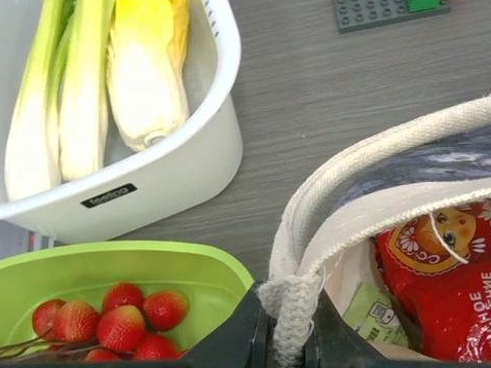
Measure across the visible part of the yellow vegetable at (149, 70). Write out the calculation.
True size ≈ 7.6 cm
Edge pixels: (107, 70), (182, 71)
Size in the image = sqrt((182 - 107)^2 + (71 - 70)^2) = 75 px
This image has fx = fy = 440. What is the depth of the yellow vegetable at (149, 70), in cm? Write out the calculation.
Depth = focal length * true size / size in the image = 440 * 7.6 / 75 = 44.6 cm
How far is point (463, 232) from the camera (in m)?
0.33
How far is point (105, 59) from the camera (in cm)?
44.5
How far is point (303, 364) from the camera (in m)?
0.10
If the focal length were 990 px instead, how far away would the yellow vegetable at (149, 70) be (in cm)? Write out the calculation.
Depth = focal length * true size / size in the image = 990 * 7.6 / 75 = 100.3 cm
